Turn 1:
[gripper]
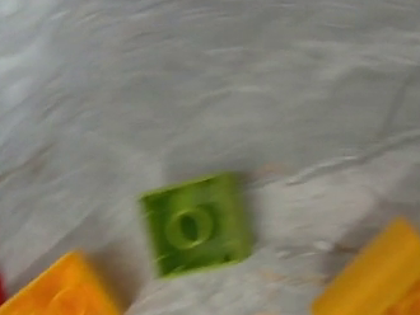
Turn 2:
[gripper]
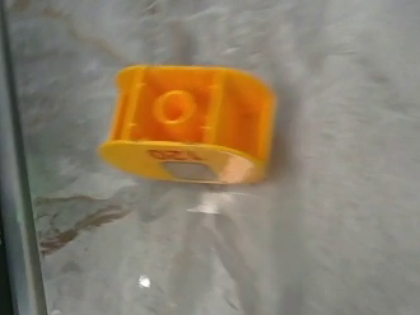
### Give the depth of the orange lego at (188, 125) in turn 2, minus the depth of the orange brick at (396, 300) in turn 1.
2.7 cm.

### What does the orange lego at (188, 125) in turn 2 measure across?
About 5.9 cm.

